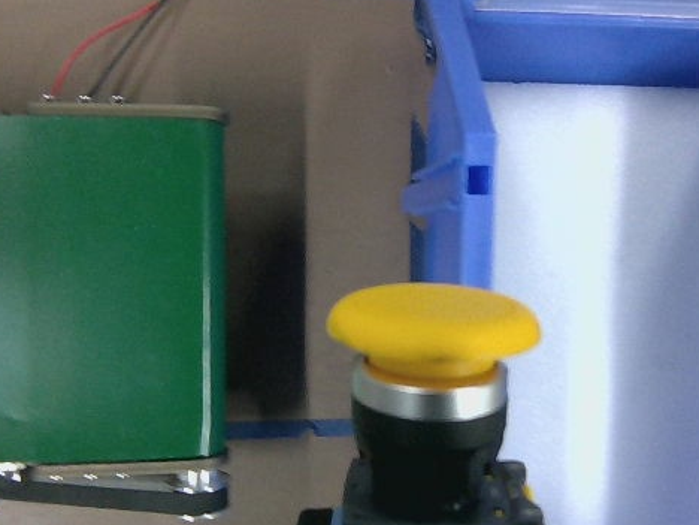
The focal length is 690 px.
The spot at pixel (268, 380) is further than the spot at pixel (69, 497) by how much (m)? Number only.
0.059
Range to the yellow button at (432, 326) (m)? Number only.
0.132
Which one is closer to the lens, the spot at pixel (196, 226) or the spot at pixel (689, 77), in this image?
spot at pixel (196, 226)
I need to know if the spot at pixel (73, 186) is closer than 0.2 m to the camera.
No
What's the camera's distance to the spot at pixel (638, 141) (m)? Number only.
0.362
Measure the yellow button at (432, 326) to the spot at pixel (69, 497), straight line. (Unit: m) Number only.
0.256
I'm wondering how far the spot at pixel (73, 186) is from the spot at pixel (389, 237). (Unit: m) Number only.
0.162
Could you estimate how far the spot at pixel (389, 237) is from the camera (m)? Number only.
0.382
